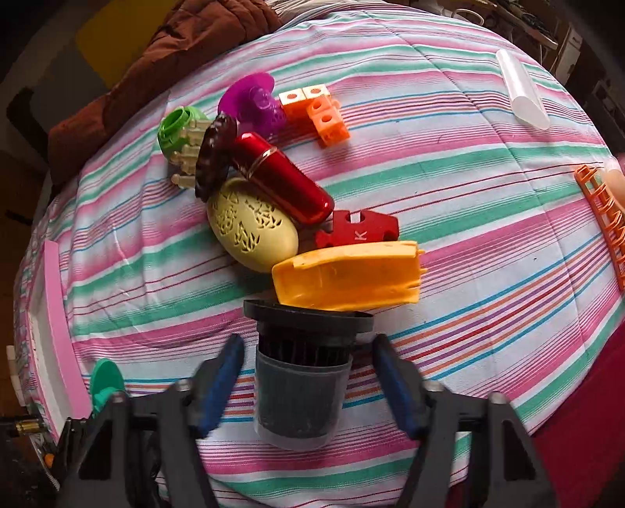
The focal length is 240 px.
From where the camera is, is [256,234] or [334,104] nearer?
[256,234]

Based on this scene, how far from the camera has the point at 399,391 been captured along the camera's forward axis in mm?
73

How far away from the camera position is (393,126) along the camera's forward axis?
151mm

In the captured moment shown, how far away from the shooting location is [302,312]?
0.267ft

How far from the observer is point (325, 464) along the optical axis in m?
0.11

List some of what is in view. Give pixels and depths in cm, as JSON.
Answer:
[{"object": "black-capped grey ribbed plastic cylinder", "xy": [303, 385], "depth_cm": 8.0}]

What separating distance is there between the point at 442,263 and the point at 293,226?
0.09 m

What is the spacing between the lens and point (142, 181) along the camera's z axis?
0.19 metres

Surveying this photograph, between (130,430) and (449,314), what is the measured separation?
154 mm

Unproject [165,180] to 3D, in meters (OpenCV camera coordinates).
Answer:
(-0.133, -0.086, 0.184)

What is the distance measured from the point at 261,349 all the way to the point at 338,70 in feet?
0.83

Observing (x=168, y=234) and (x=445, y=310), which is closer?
(x=445, y=310)

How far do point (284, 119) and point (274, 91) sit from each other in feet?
0.21

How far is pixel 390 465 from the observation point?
0.10 m

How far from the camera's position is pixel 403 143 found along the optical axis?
14.6 centimetres

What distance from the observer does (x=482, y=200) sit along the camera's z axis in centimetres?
12.5

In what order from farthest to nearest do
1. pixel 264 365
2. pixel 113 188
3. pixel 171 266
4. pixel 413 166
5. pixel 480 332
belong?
pixel 113 188 > pixel 171 266 > pixel 413 166 > pixel 480 332 > pixel 264 365

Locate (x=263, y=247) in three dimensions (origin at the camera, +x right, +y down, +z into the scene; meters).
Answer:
(-0.023, -0.013, 0.122)
